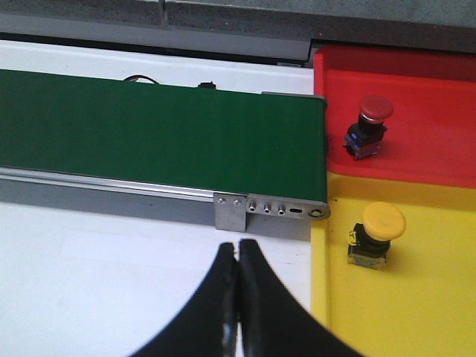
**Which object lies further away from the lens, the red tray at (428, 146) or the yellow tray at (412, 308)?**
the red tray

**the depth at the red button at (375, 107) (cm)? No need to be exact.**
roughly 42 centimetres

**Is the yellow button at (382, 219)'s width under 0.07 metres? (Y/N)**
Y

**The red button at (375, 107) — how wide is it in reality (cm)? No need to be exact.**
roughly 4 centimetres

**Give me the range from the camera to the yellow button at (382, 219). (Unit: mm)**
roughly 329 millimetres

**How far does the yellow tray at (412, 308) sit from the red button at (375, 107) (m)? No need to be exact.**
roughly 0.21 metres

